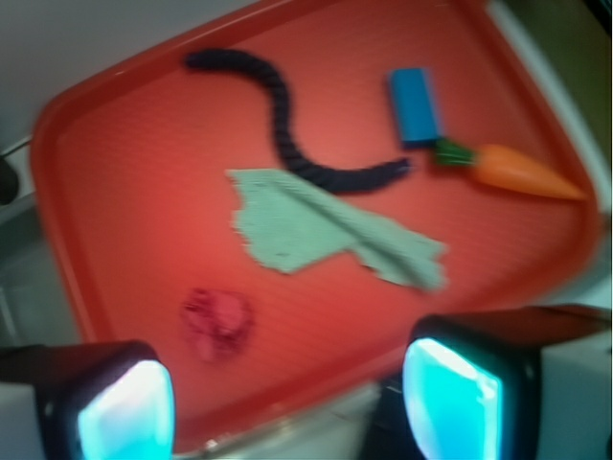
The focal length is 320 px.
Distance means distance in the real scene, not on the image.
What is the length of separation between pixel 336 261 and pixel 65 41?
274mm

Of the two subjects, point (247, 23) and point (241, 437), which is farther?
point (247, 23)

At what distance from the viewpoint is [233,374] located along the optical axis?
0.747ft

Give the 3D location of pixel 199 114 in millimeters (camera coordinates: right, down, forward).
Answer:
(-73, -95, 248)

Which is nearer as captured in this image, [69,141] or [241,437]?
[241,437]

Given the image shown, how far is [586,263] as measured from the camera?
21.7 centimetres

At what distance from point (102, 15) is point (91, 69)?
0.152 ft

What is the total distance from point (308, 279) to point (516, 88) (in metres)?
0.231

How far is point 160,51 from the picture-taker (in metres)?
0.246

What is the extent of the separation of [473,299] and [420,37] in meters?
0.216

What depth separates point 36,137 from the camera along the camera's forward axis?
0.240 metres

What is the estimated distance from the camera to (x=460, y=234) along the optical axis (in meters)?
0.234

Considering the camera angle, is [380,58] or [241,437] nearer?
[241,437]

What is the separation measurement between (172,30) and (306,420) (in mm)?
325

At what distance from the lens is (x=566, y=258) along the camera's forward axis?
0.224 m

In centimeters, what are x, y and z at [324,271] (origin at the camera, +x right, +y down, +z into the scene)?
(2.4, 2.7, 23.4)

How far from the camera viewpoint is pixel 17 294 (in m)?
0.240

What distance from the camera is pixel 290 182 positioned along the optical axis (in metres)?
0.233

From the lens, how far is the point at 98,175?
9.62 inches

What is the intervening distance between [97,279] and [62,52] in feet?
0.609

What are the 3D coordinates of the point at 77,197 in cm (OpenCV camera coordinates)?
(-17.0, -2.9, 24.3)
